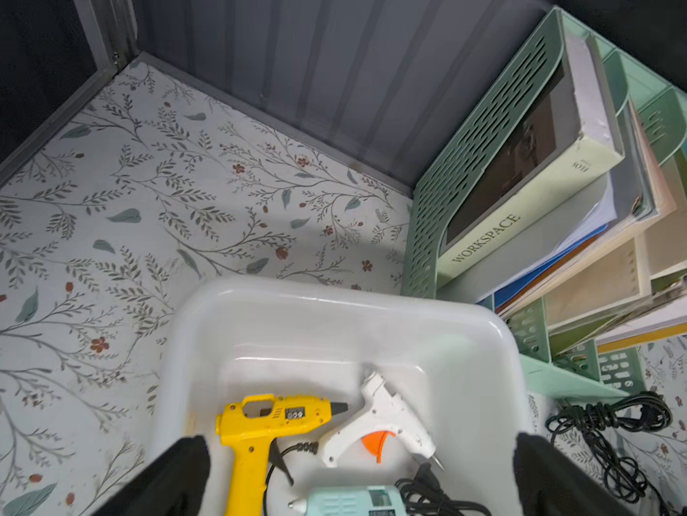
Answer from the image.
Question: gap between jaw tips and the yellow gun?
Answer: 243 mm.

